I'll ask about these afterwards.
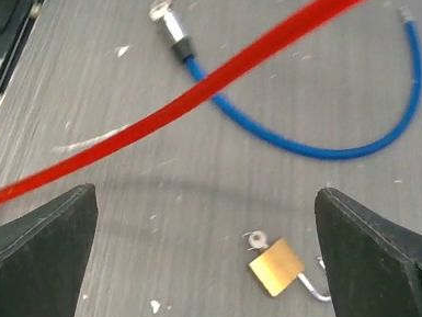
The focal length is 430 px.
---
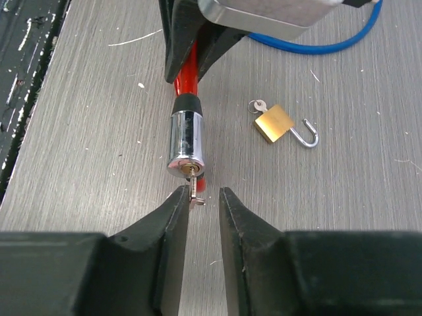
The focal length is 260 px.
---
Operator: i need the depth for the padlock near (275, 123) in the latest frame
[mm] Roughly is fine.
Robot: Its depth is about 352 mm.
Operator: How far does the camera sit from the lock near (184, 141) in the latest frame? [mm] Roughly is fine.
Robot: About 164 mm from the camera.
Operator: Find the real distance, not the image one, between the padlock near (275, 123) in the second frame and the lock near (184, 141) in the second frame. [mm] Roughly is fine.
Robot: roughly 220 mm
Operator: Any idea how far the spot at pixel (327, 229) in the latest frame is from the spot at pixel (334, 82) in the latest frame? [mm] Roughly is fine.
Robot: I'd say 233 mm.
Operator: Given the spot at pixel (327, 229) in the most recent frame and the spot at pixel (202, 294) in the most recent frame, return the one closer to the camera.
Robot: The spot at pixel (202, 294) in the most recent frame is in front.
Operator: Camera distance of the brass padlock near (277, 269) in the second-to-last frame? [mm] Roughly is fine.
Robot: Roughly 427 mm from the viewpoint.
